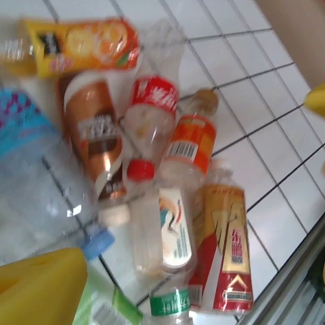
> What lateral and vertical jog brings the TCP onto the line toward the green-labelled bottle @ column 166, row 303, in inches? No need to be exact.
left: 1 inch, down: 6 inches
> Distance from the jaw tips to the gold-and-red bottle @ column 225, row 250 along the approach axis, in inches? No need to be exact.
6 inches
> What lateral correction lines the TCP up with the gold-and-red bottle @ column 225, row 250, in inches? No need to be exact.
right: 1 inch
